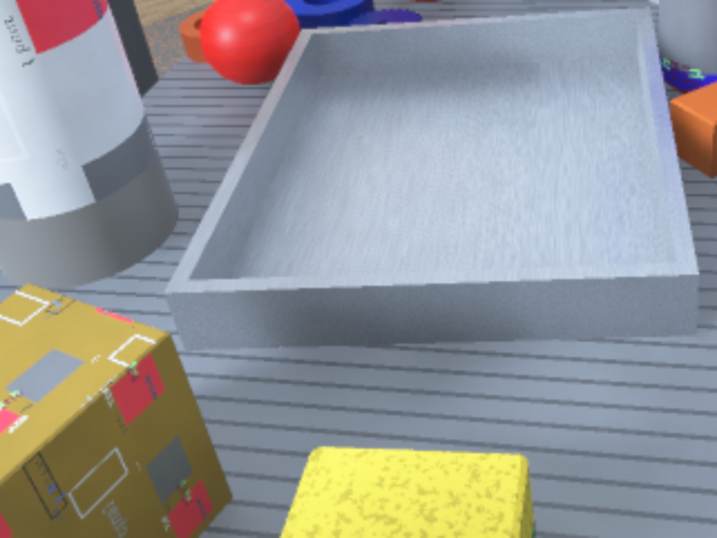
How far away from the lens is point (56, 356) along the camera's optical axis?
30.5 centimetres

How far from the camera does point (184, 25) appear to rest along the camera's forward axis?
0.660m

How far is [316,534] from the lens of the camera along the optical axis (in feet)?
0.947

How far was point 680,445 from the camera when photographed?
0.330 metres

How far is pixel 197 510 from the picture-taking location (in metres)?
0.337

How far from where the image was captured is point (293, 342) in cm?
40.8

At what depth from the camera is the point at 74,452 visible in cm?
28.6

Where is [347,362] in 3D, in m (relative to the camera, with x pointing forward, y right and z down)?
(0.396, -0.004, 0.037)

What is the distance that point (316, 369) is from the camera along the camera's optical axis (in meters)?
0.397

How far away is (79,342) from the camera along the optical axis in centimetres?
30.9

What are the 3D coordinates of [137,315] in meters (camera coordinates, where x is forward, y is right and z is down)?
(0.446, -0.096, 0.020)

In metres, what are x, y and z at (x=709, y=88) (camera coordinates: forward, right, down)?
(0.456, 0.174, -0.090)
